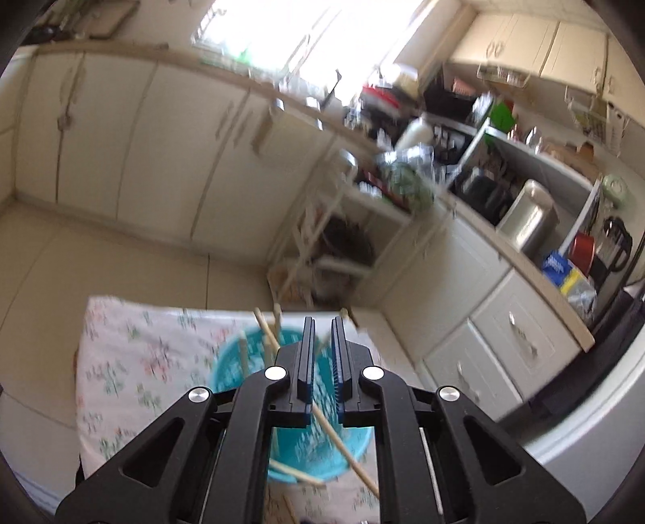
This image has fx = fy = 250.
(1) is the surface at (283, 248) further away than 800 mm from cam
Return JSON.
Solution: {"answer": true}
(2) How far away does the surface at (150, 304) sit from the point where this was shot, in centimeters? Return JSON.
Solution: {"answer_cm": 71.4}
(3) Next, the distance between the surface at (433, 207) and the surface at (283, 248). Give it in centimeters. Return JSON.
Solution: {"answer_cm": 64.1}
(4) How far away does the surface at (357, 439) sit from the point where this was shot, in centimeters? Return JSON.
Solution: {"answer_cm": 15.2}
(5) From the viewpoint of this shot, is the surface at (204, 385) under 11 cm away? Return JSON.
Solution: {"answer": false}
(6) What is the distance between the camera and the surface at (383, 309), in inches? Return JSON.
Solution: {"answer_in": 38.4}
